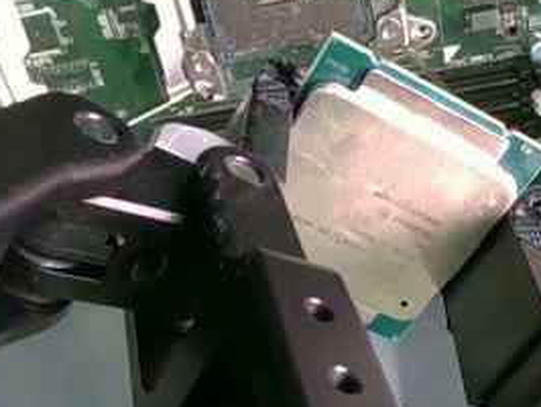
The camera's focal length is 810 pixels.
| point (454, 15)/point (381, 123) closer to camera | point (381, 123) |
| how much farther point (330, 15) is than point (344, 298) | 7.7 inches |
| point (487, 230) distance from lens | 5.7 inches |
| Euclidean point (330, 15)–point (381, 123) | 6.5 inches |
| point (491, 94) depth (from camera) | 11.9 inches |
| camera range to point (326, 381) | 3.1 inches |
